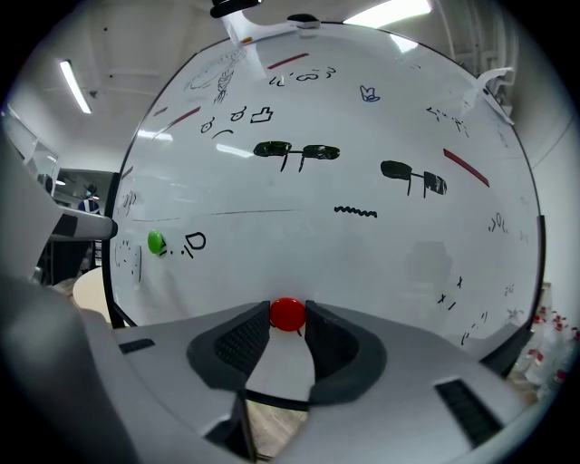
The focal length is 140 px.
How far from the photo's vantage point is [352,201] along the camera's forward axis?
10.3 cm

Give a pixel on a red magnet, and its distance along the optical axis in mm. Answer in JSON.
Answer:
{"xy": [287, 314], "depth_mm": 105}

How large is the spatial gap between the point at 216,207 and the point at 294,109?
134 mm

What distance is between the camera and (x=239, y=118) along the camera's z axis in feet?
0.420

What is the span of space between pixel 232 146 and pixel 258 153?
0.117 feet

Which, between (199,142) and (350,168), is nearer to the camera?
(350,168)

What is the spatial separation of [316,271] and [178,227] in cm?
15.2

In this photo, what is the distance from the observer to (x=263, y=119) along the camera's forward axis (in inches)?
4.83

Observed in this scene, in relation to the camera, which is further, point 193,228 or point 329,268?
point 193,228

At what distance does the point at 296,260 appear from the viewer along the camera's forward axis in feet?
0.351

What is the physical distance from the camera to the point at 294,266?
4.20 inches

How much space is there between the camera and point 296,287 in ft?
0.345

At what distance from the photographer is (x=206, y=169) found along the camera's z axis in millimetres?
129

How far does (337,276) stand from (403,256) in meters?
0.059

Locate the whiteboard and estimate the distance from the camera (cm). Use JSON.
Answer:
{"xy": [381, 263], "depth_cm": 9.6}

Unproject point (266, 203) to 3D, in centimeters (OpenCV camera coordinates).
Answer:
(-1.9, -2.6, 11.4)

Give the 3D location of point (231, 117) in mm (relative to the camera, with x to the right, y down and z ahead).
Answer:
(-71, -143, 131)

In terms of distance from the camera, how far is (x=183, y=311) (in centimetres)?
12.2
